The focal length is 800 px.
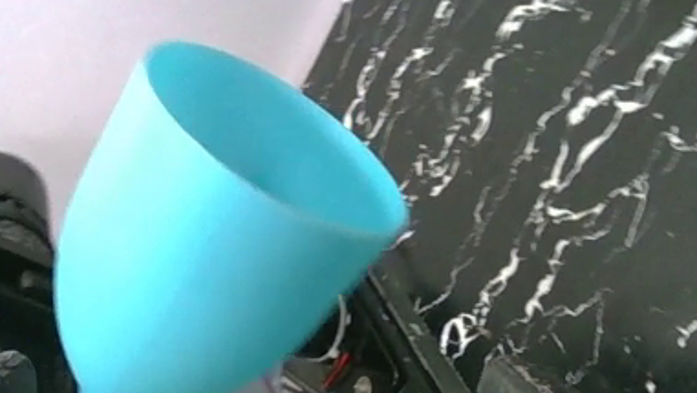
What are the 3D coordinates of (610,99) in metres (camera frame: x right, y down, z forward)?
(0.156, -0.057, 0.494)

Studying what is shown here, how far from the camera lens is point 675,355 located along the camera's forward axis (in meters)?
0.412

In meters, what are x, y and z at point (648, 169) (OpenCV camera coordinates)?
(0.167, -0.014, 0.458)

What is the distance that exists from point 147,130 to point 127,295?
0.040 meters

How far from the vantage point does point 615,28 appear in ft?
1.659

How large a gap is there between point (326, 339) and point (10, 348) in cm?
36.9

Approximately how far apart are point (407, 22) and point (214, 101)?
0.503 m

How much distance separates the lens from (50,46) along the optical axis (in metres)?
0.756

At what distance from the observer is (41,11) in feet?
2.419

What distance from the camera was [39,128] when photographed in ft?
2.602

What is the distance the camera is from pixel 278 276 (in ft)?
0.577

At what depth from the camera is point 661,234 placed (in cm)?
44.0

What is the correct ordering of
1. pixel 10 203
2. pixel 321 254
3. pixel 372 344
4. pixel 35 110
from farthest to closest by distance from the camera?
pixel 35 110 > pixel 372 344 > pixel 10 203 > pixel 321 254

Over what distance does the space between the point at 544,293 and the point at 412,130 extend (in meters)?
0.207

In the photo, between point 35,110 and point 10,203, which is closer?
point 10,203

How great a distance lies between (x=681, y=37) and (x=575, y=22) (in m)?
0.084

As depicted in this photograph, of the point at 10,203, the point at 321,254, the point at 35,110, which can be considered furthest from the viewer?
the point at 35,110

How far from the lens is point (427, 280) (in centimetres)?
59.2

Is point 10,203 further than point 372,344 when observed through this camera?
No

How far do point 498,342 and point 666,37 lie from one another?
0.679 ft

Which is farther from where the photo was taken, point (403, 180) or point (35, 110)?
point (35, 110)

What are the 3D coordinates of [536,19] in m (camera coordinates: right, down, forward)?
(0.128, -0.120, 0.566)

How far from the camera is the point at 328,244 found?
0.173 metres
